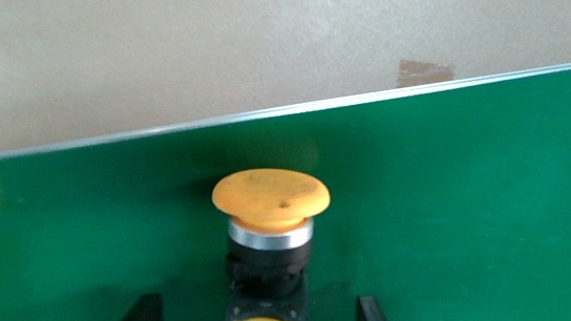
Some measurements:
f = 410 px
Which side of the frame should the arm head for if it wants to touch the green tray at (473, 215): right or left?
right
In which direction, right or left, would the green tray at (473, 215) travel across the frame if it were brought toward the middle?
left
